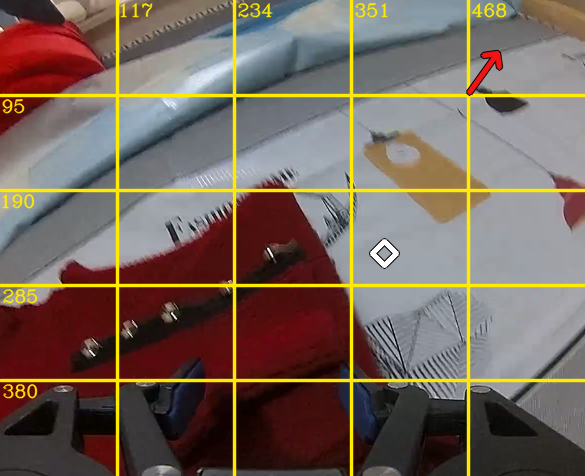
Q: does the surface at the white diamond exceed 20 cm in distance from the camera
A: yes
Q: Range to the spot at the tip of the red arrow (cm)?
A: 44.4
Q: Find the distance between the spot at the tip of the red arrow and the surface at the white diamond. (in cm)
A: 42.1
